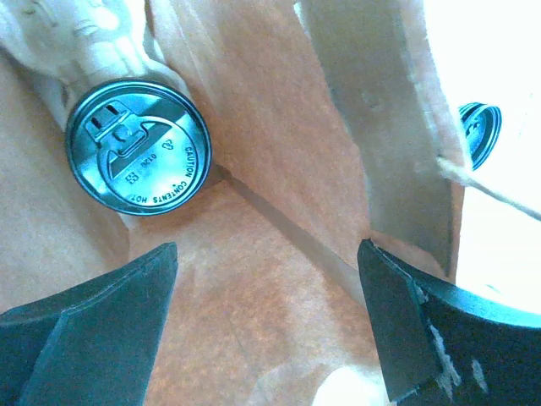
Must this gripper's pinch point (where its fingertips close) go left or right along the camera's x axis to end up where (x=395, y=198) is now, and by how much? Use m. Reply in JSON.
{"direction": "right", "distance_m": 0.045}

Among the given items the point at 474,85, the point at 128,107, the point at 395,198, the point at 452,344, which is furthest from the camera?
the point at 474,85

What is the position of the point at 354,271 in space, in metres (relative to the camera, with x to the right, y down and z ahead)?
(0.045, 0.035, 0.179)

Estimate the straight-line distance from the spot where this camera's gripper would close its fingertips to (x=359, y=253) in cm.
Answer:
4.2

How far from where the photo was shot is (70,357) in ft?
0.233

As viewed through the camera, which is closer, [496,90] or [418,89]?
[418,89]

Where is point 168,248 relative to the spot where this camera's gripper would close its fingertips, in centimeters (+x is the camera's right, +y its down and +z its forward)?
(-4.1, -0.2, -1.1)

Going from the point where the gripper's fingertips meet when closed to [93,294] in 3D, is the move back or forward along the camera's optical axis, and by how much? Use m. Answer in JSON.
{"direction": "back", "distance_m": 0.062}

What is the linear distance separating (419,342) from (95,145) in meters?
0.193

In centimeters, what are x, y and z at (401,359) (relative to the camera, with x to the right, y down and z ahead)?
(4.0, 4.7, 10.2)

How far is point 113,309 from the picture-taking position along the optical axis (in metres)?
0.090

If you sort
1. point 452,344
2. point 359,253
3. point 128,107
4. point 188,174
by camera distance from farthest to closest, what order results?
1. point 188,174
2. point 128,107
3. point 359,253
4. point 452,344

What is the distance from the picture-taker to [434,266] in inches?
4.49

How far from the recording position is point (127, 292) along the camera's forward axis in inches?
3.88

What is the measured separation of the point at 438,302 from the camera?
82mm

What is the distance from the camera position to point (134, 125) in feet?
0.649

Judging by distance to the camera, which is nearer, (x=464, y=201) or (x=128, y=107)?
(x=464, y=201)

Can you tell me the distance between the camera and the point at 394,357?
107mm

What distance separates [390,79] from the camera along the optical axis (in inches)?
3.57

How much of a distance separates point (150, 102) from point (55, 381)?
0.536 ft

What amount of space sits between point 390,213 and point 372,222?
1.4 cm

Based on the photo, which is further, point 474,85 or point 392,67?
point 474,85

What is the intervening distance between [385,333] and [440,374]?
1.45 inches

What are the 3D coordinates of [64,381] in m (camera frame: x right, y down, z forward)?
(-0.044, 0.037, 0.070)

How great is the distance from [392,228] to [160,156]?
0.488ft

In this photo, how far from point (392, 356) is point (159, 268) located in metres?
0.088

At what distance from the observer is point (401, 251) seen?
0.126 m
